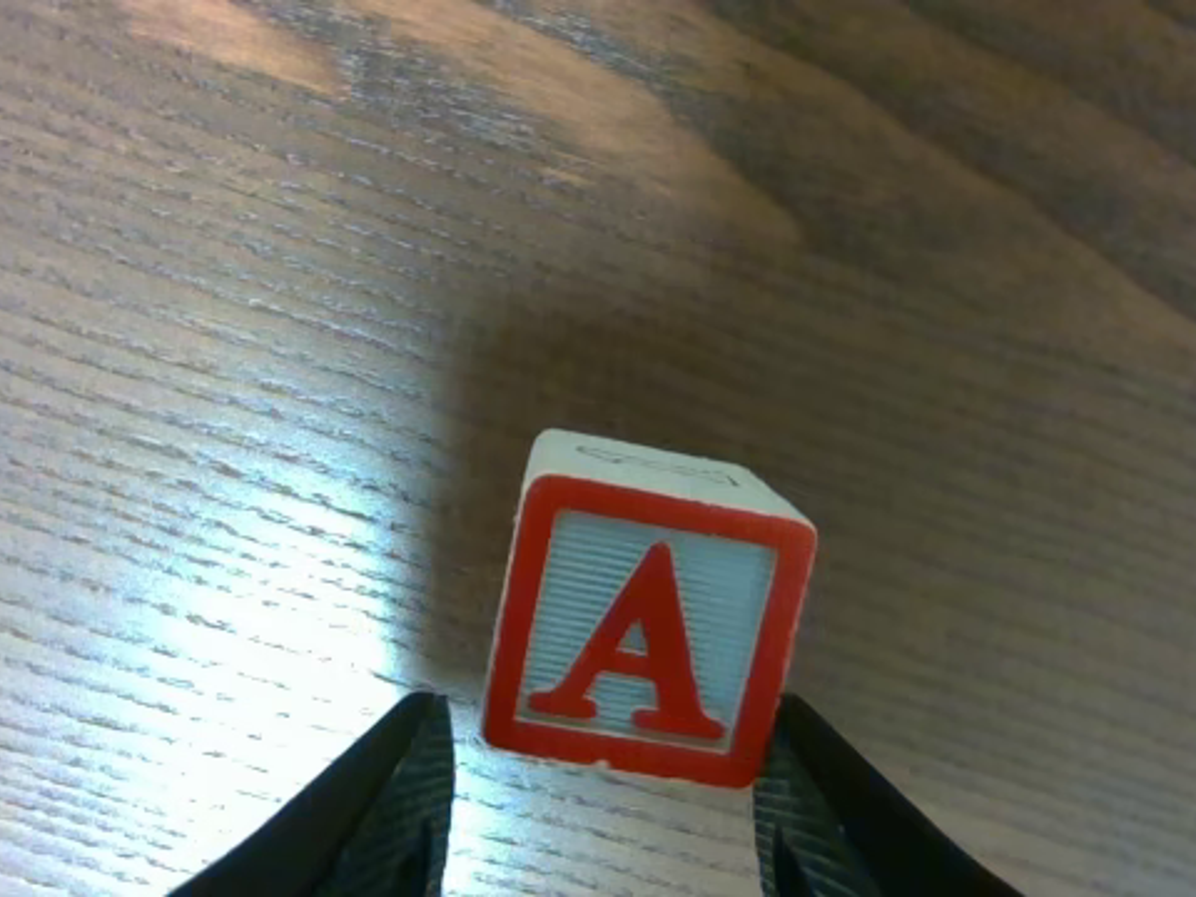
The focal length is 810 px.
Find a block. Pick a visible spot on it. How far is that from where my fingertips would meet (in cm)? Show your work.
Where the fingertips would meet: at (590, 736), depth ~ 9.5 cm
Block: at (659, 564), depth ~ 7.9 cm
Ahead = object depth - fingertip depth = 7.9 - 9.5 = -1.6 cm
Right of the fingertips ~ 0.7 cm
Down from the fingertips ~ -2.3 cm
Straight-line distance = sqrt(ahead**2 + right**2 + down**2) = sqrt((-1.6)**2 + 0.7**2 + (-2.3)**2) = 2.9 cm
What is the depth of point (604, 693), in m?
0.081
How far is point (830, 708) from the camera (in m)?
0.116
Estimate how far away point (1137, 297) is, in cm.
10.8
